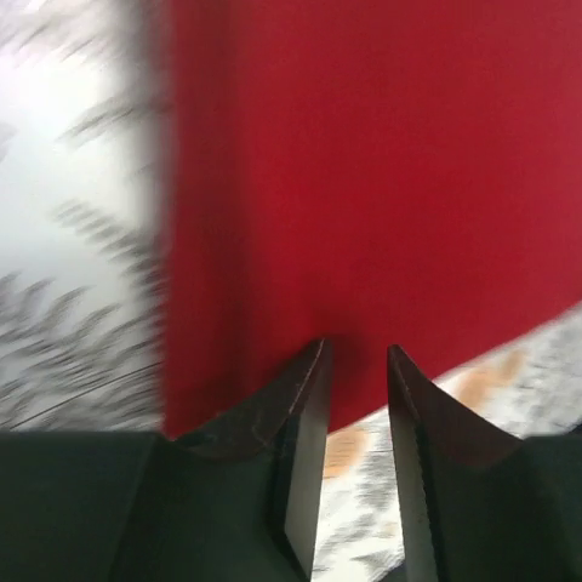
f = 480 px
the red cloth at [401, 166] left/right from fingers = right by 1.7cm
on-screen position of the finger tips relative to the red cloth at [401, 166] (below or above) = below
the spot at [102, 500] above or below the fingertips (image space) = below
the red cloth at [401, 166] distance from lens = 17.6cm
